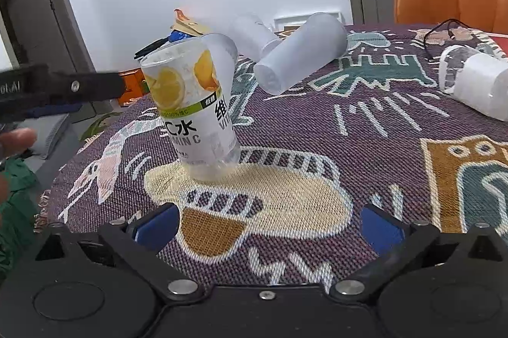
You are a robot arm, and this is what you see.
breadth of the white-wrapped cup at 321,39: 66 millimetres
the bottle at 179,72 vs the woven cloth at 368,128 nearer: The bottle
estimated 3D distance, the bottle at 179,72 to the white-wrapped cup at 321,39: 262 millimetres
